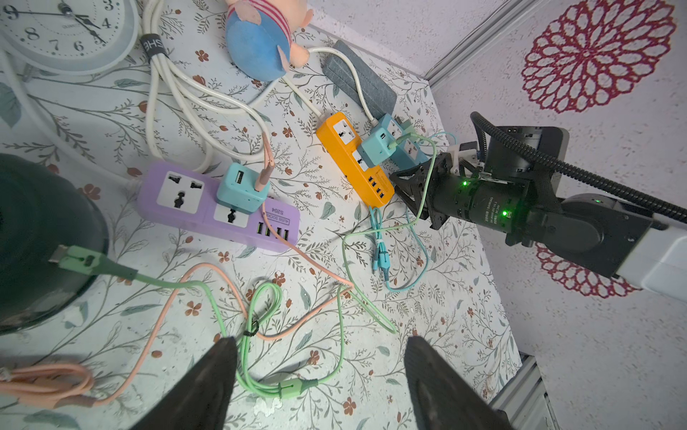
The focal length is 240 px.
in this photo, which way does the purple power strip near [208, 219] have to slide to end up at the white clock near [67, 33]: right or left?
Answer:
left
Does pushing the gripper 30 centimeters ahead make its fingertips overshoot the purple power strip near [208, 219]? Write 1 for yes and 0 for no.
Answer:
1
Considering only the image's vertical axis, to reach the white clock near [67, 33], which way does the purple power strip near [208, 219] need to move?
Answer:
up
